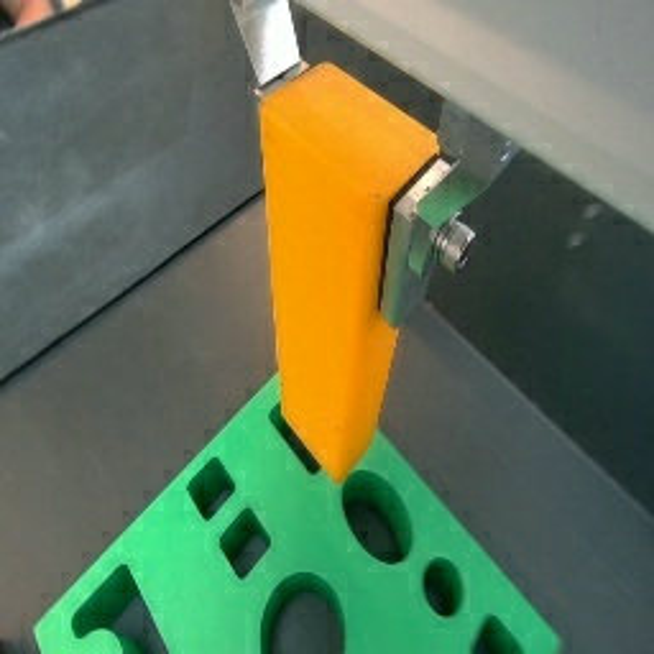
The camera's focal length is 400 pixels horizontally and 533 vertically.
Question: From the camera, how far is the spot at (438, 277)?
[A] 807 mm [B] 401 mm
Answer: B

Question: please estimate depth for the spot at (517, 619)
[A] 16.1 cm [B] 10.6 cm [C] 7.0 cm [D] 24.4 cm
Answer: D

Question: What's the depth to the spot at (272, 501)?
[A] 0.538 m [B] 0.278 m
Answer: B

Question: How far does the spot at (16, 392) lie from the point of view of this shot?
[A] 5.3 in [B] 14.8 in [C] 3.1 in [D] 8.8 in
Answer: B

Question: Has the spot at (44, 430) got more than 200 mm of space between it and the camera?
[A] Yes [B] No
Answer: A

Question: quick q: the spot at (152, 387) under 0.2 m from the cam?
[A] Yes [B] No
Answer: B

